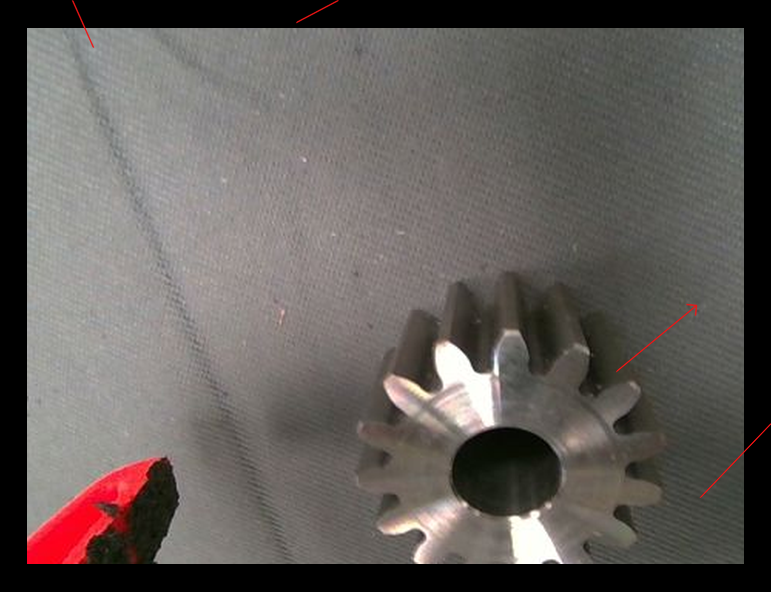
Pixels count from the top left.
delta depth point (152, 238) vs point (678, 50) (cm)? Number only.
2.1
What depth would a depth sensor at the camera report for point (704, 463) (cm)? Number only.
10.5
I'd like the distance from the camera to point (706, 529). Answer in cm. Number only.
11.0
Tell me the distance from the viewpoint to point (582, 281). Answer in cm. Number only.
9.7
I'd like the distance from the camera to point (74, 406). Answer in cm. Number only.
12.1
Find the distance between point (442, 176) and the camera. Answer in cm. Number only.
9.5
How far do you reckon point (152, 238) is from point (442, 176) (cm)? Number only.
5.0
